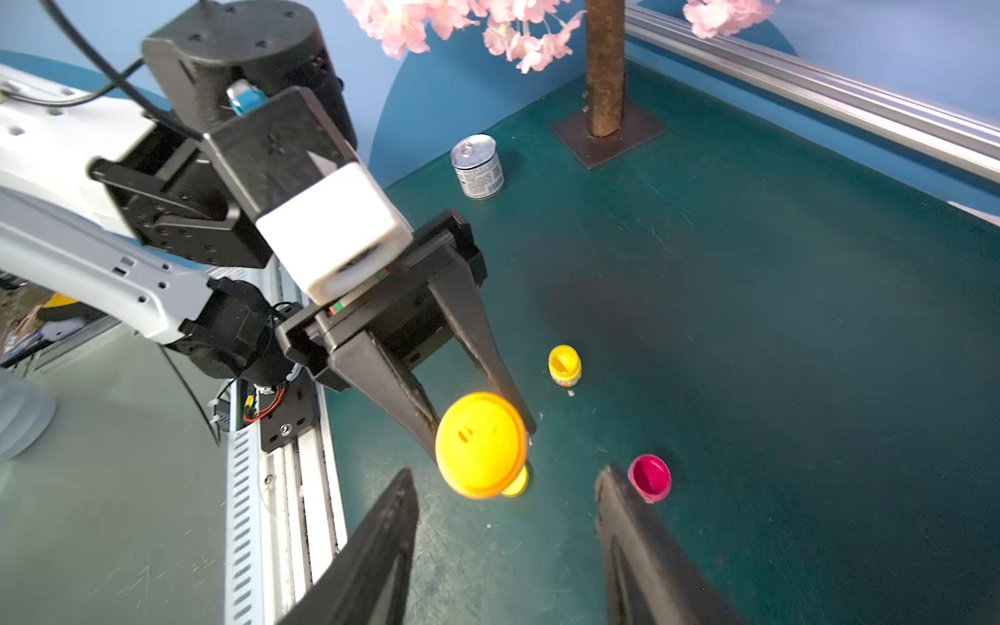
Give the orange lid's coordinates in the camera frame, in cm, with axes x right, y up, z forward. [-0.7, -5.0, 12.5]
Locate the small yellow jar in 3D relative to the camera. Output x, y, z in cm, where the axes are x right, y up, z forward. [6.7, -7.1, 36.6]
